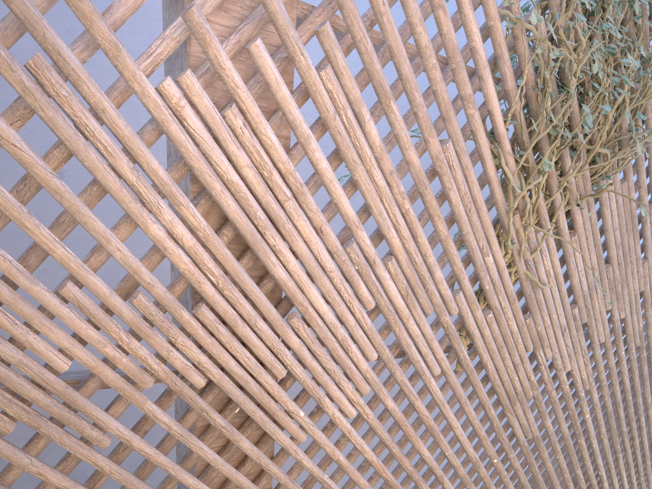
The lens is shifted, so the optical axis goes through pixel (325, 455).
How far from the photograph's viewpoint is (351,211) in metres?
1.27

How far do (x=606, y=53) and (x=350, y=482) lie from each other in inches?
59.7

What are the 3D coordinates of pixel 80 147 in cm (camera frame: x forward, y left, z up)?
(90, 42, 53)

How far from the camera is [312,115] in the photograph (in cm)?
260

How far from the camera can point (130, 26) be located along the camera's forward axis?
210 centimetres

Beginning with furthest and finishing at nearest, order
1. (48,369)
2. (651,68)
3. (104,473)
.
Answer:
(651,68)
(104,473)
(48,369)

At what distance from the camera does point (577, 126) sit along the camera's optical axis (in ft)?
5.12

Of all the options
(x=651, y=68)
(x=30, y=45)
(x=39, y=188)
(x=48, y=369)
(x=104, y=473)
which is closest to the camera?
(x=39, y=188)

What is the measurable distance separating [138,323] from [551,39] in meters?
1.50

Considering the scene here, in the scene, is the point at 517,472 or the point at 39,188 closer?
the point at 39,188

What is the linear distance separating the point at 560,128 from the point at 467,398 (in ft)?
2.86

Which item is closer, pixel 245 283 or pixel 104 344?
pixel 104 344

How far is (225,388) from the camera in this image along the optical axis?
4.12 feet

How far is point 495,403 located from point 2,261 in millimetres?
1733

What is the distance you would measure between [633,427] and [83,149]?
9.65 feet

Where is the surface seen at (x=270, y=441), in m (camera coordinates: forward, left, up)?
(1.47, 0.16, 0.04)

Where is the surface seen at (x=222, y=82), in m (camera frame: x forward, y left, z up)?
(1.02, 0.20, 0.72)

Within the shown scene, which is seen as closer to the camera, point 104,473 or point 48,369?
point 48,369

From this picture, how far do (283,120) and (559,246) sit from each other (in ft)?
4.10

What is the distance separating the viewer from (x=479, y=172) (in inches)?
127

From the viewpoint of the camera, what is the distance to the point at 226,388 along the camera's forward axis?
1.26m

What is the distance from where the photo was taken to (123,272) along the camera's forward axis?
2442 millimetres

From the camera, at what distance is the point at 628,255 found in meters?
2.15
